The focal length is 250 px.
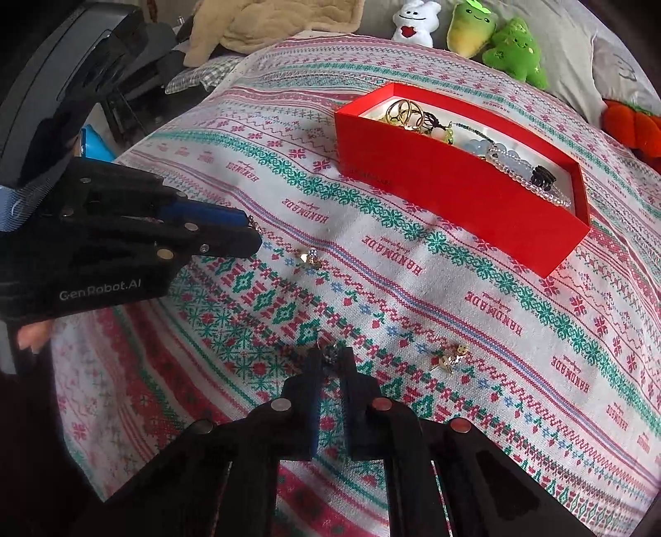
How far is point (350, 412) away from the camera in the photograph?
76 millimetres

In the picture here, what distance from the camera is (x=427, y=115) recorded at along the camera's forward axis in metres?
0.15

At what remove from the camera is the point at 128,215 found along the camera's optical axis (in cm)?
10.9

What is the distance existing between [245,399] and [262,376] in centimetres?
1.4

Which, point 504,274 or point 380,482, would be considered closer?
point 380,482

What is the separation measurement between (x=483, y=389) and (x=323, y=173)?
188mm

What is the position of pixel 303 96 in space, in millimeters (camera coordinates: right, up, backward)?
(-35, 244, -252)

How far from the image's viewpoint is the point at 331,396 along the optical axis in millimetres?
113

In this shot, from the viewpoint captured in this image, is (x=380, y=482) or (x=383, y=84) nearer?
(x=380, y=482)

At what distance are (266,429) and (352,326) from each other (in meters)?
0.07

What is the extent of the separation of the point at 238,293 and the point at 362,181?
125 mm

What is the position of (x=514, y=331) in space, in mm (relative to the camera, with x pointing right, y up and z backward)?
(103, -23, -116)

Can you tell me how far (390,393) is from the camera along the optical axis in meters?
0.11

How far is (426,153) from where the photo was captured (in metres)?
0.13

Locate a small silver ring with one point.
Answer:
(330, 352)

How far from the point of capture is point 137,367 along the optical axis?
0.12 m

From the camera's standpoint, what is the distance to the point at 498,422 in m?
0.09

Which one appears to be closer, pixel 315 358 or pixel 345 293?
pixel 315 358

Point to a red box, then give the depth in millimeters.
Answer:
(462, 193), 136 millimeters
